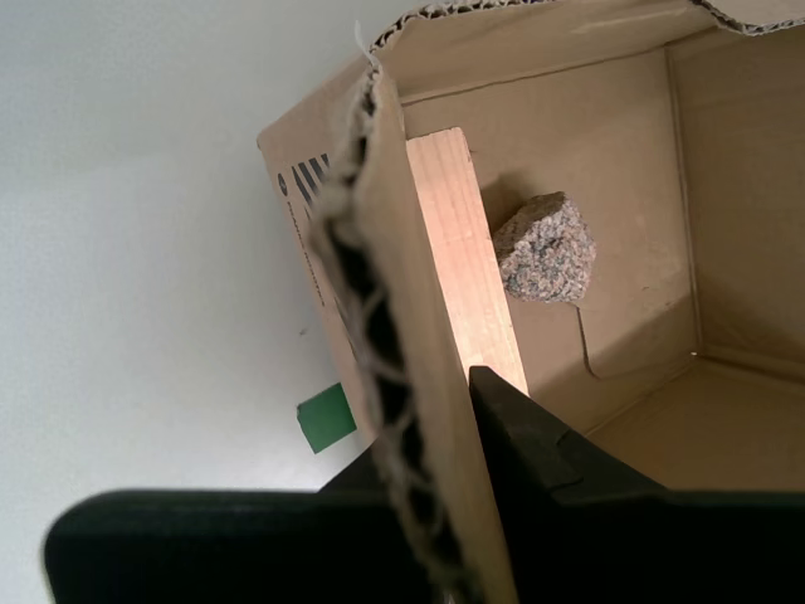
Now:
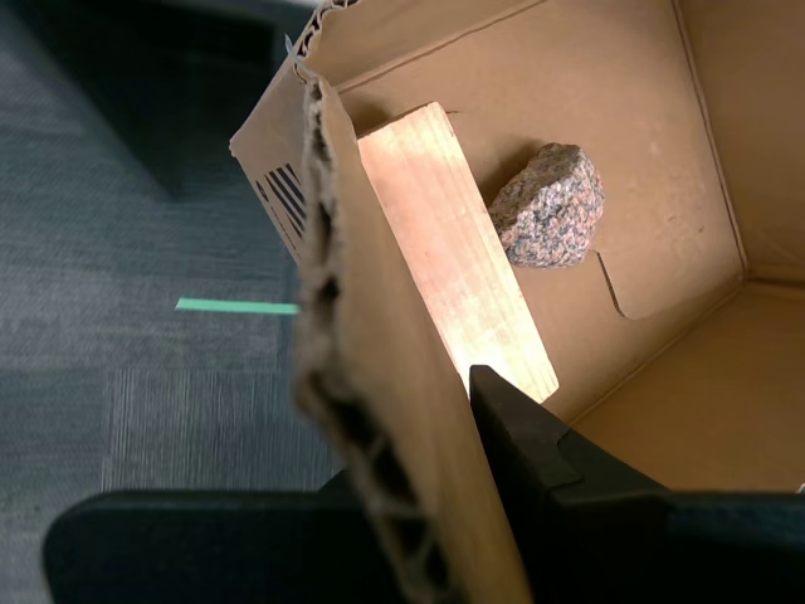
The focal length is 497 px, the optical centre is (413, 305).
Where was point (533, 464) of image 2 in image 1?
on the gripper
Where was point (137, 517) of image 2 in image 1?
on the gripper
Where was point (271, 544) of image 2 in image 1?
on the gripper
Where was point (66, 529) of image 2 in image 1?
on the gripper
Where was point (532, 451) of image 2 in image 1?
on the gripper
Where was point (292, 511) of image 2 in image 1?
on the gripper
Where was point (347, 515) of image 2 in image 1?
on the gripper
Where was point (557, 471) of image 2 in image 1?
on the gripper
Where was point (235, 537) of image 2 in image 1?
on the gripper
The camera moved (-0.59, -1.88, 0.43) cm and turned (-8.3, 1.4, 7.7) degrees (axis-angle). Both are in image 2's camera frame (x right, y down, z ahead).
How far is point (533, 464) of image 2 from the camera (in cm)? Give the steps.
Same point in image 1: it moves with the camera, so can't triangulate
Estimated depth ≈ 6.3 cm
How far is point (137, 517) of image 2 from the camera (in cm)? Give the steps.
Same point in image 1: it moves with the camera, so can't triangulate
Estimated depth ≈ 3.4 cm
